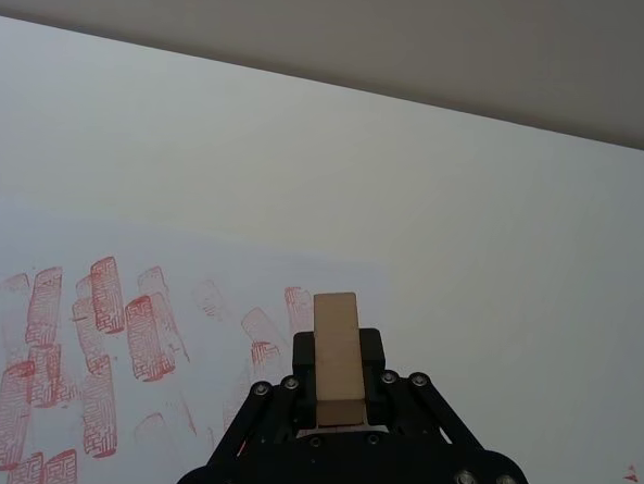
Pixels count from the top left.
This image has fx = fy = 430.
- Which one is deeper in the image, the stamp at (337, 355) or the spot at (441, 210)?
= spot at (441, 210)
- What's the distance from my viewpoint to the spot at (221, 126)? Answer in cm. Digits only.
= 27.0
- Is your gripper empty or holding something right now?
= Holding something
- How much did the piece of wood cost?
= I can't tell what the wooden block cost just from looking at it.
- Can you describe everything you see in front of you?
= My black gripper is at the bottom of the view with a light wooden block between its jaws. Below it is a pale white surface, with many red patterned stamp marks scattered over the lower left. A greyish-beige area runs along the top, beyond the edge of the white surface.
